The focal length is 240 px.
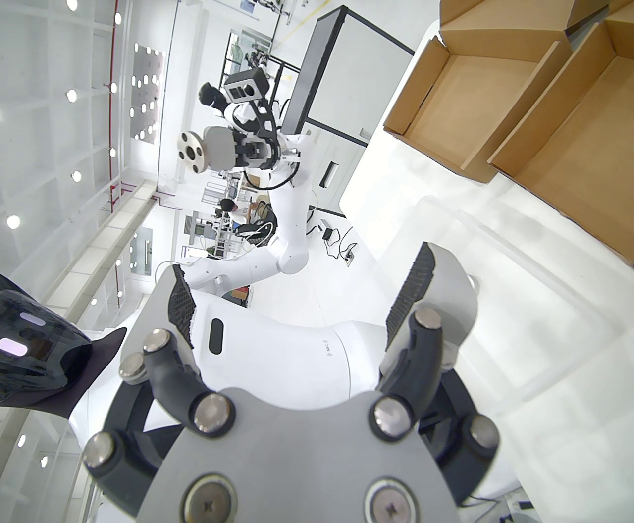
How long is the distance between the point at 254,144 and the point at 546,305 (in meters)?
0.480

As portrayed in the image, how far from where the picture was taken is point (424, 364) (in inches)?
2.48

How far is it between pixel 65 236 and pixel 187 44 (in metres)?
3.740

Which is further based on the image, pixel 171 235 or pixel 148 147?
pixel 171 235

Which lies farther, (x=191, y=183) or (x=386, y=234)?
(x=191, y=183)

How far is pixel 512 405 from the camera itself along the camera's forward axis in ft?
0.986

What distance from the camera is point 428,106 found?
1.837 ft

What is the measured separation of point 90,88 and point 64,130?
2.574 feet

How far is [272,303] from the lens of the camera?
12.358 ft

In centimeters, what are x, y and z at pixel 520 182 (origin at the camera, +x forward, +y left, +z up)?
(34.3, -34.1, 11.3)

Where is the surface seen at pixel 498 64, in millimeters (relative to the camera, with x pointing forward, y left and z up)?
(400, -373, 361)

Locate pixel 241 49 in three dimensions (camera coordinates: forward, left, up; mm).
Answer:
(3771, 999, 3399)

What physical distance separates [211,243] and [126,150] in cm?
242.0

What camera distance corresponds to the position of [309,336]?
1.639 feet

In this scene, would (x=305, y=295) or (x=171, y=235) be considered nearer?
(x=305, y=295)

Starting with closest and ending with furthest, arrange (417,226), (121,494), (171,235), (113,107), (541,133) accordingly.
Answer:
(121,494)
(541,133)
(417,226)
(113,107)
(171,235)

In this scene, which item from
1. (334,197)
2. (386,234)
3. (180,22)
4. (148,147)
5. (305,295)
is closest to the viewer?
(386,234)

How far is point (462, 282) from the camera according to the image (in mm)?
80

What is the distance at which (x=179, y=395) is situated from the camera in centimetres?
6.1

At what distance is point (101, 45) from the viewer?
3284 millimetres

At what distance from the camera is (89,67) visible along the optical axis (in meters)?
3.227

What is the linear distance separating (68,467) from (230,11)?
767.8 centimetres

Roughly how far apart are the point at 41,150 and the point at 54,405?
4375 mm
